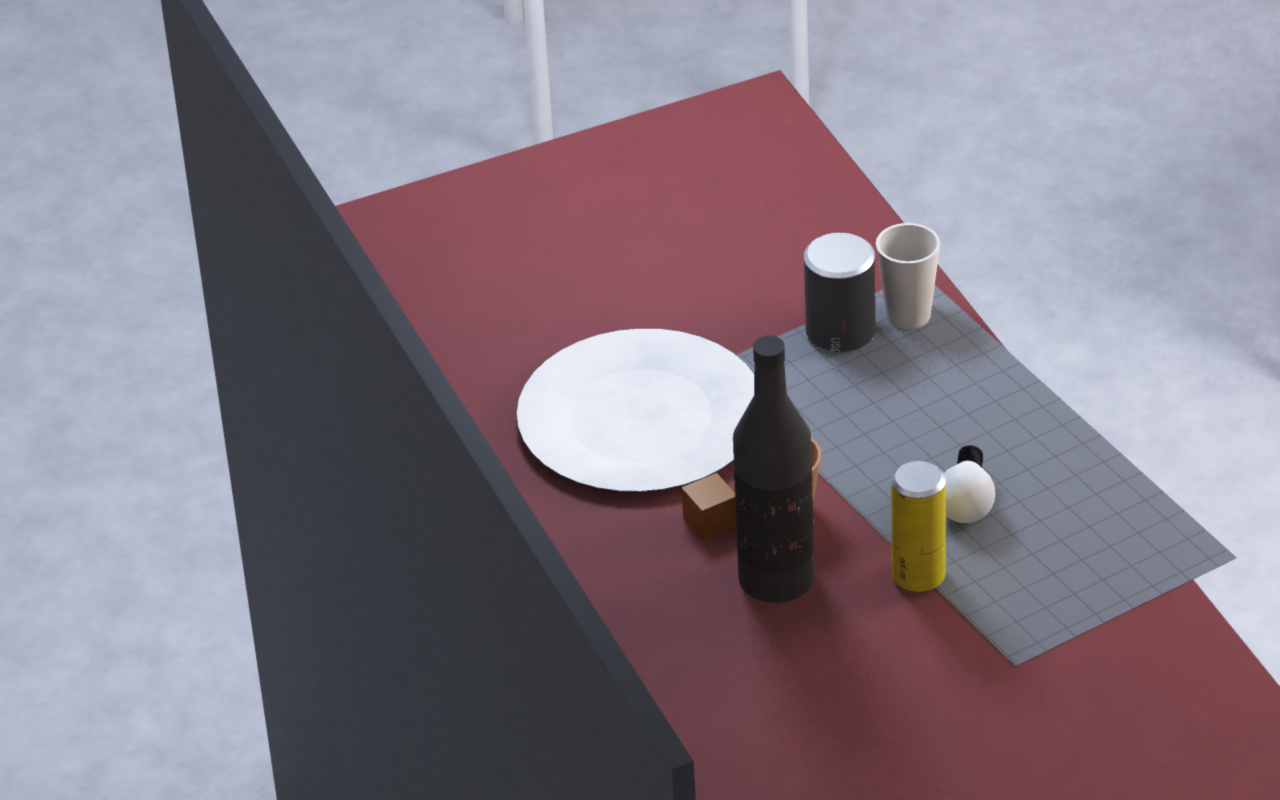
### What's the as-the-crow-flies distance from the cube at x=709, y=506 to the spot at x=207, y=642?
about 1.44 meters

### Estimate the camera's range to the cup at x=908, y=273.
about 4.47 meters

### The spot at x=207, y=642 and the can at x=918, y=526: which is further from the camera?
the spot at x=207, y=642

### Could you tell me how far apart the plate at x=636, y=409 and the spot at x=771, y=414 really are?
about 0.38 meters

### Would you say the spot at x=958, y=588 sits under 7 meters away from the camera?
yes

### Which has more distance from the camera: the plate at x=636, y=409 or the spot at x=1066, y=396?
the spot at x=1066, y=396

